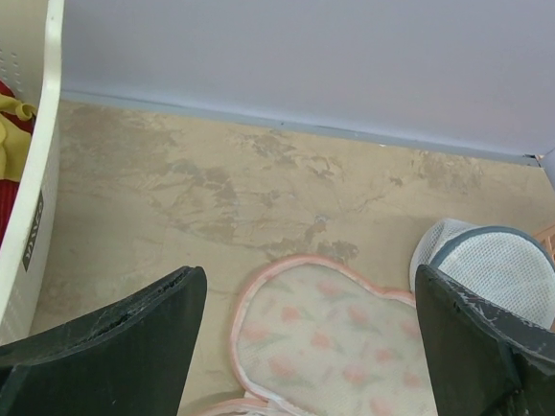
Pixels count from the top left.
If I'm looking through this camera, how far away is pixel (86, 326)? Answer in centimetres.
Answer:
9.4 cm.
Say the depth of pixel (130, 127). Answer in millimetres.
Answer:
508 mm.
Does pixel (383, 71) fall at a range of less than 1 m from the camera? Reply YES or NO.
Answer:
YES.
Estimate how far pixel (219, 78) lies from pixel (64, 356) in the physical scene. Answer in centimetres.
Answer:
49.4 cm.
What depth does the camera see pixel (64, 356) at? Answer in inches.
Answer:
3.0 in.
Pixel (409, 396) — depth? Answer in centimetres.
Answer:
45.3 cm.
